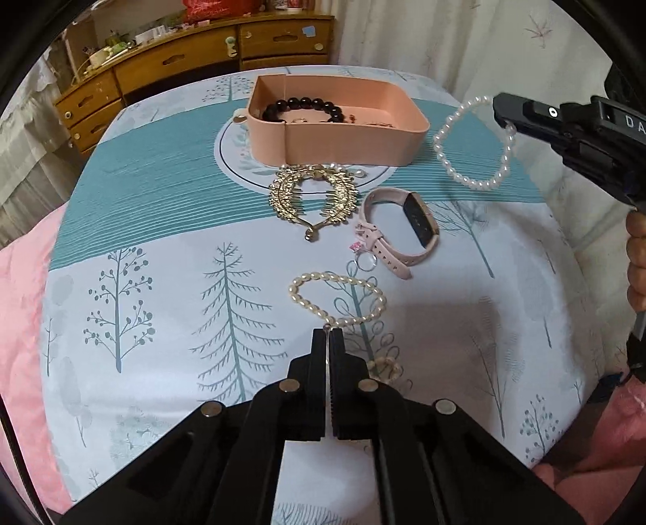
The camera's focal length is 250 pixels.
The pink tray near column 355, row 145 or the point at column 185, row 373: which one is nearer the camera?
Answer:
It's the point at column 185, row 373.
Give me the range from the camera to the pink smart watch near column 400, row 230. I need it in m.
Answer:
It's 0.192 m away.
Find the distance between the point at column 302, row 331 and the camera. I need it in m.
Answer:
0.154 m.
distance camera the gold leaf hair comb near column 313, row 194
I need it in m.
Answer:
Roughly 0.201 m.
